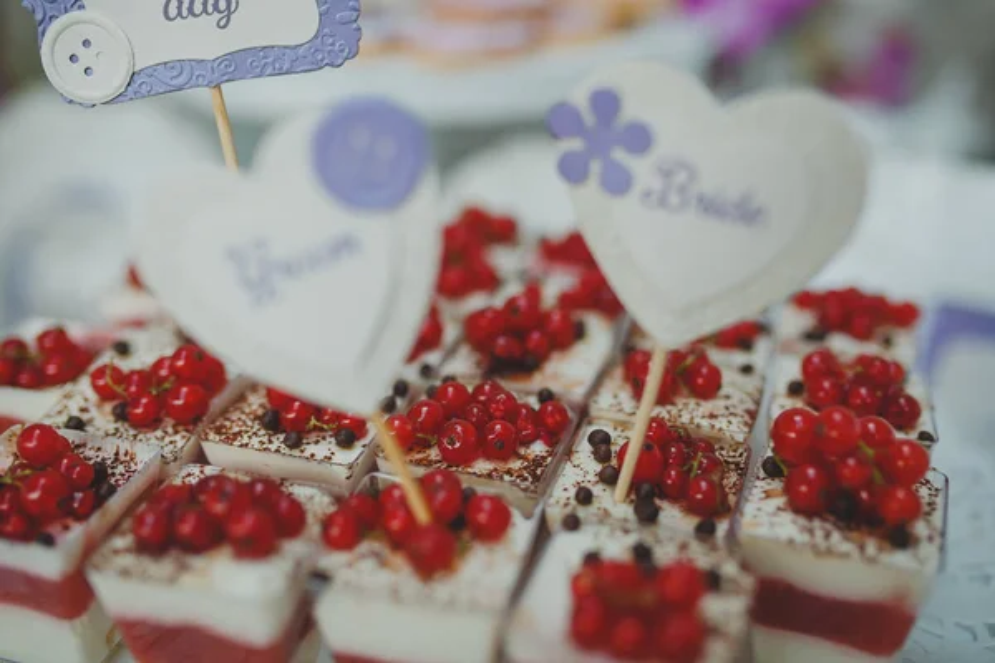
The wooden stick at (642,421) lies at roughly 343 millimeters from the camera.
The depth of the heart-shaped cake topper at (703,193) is 321 millimeters.
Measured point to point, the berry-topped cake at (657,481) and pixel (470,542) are 53 millimeters apart.
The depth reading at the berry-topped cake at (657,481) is 355 millimeters.
